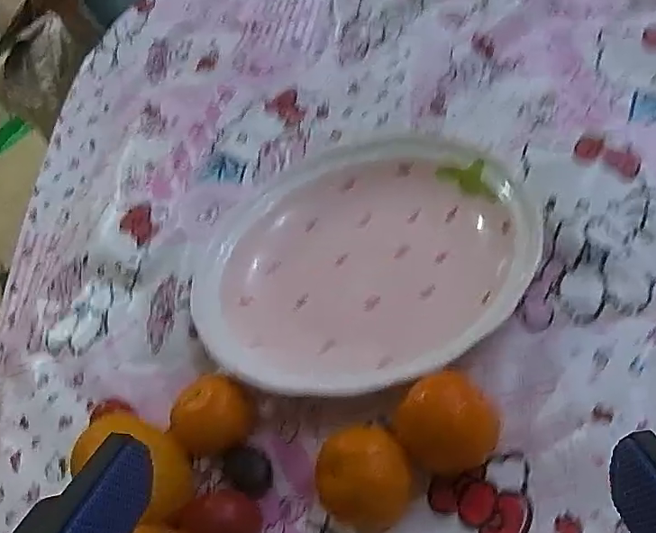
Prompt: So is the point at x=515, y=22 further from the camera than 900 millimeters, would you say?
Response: no

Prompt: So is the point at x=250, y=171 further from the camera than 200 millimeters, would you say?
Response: yes

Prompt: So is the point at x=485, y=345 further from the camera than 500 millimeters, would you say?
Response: no

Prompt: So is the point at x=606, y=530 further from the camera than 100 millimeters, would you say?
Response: yes

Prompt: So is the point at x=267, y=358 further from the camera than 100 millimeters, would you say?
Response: yes

